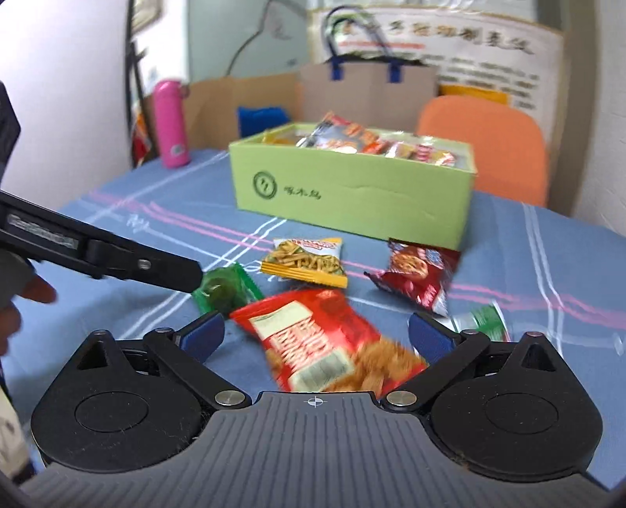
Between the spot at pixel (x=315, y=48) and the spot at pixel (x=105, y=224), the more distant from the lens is the spot at pixel (x=315, y=48).
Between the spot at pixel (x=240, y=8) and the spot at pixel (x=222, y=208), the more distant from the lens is the spot at pixel (x=240, y=8).
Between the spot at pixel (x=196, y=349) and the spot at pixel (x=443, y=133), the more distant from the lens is the spot at pixel (x=443, y=133).
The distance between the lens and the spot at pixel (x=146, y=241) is 335 mm.
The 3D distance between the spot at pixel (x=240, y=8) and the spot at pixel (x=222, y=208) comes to 1312 mm.
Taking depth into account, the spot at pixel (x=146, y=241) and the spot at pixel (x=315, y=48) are 1046 mm apart.
